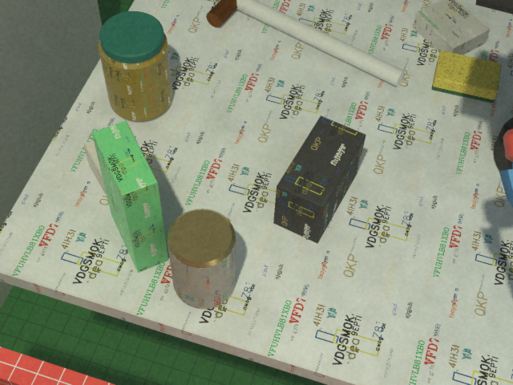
From the lens, the box @ (x=318, y=179) is about 36.8 inches away.
From the lens, the can @ (x=202, y=257) is about 33.2 inches away.
From the lens, the jar @ (x=135, y=65) is about 38.9 inches away.
From the lens, the spot at pixel (x=162, y=49) is about 39.5 inches away.
From the lens, the spot at pixel (x=103, y=33) is about 39.1 inches away.
From the lens, the spot at pixel (x=47, y=34) is about 67.4 inches away.
